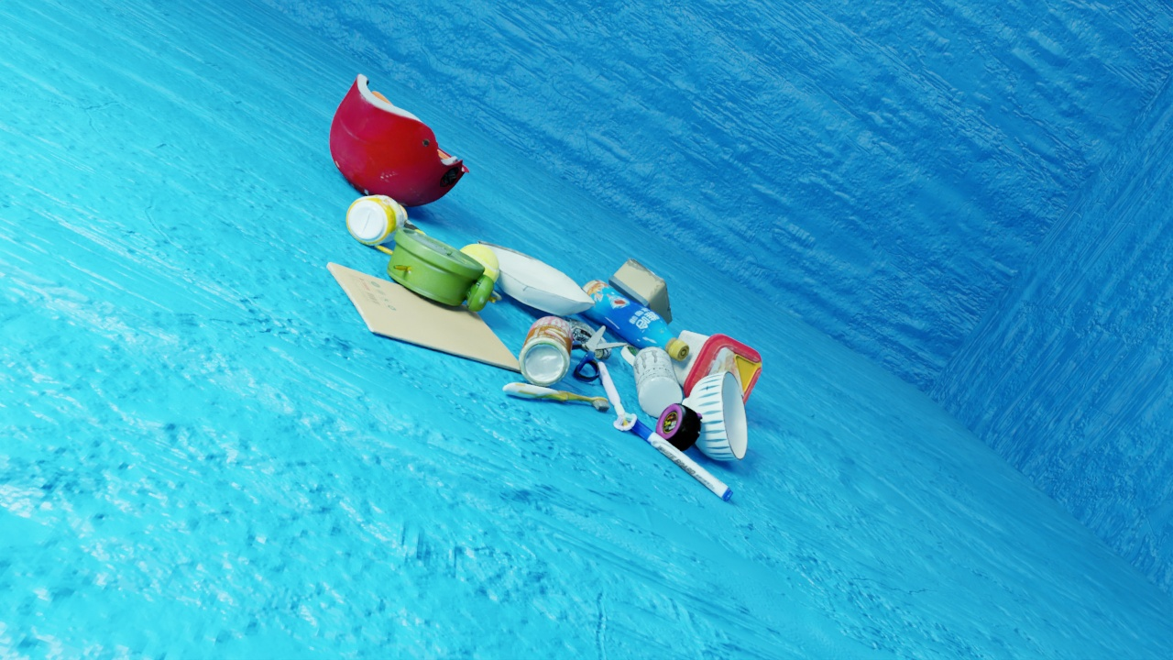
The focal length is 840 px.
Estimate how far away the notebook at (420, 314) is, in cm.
95.5
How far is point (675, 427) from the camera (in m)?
1.014
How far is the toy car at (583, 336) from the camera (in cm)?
122.0
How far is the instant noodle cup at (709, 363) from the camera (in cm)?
133.2
